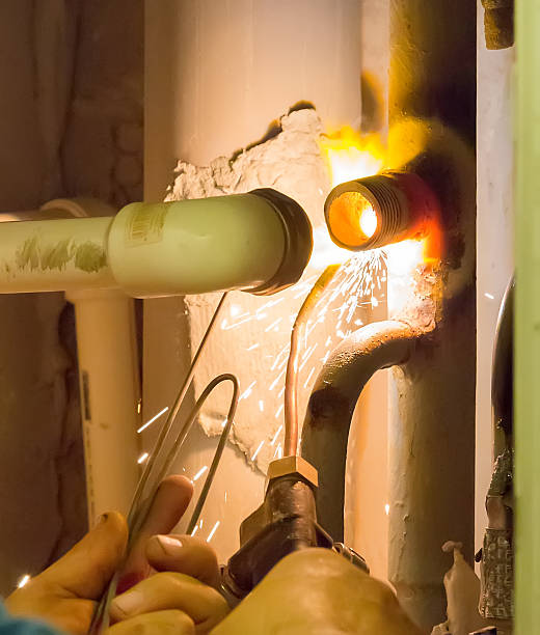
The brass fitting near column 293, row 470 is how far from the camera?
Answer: 25.8 in
